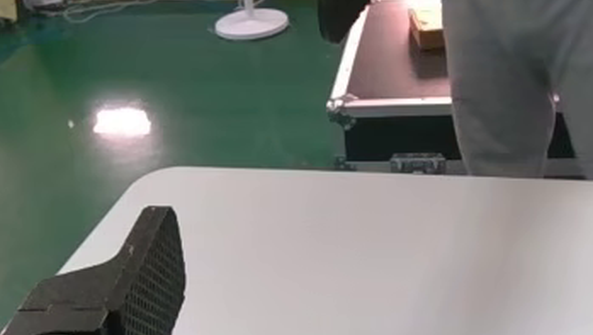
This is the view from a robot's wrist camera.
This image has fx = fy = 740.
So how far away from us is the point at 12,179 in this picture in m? 2.44 m
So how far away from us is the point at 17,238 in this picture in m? 2.16 m
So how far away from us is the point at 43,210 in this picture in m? 2.29 m
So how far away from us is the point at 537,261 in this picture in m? 0.69 m
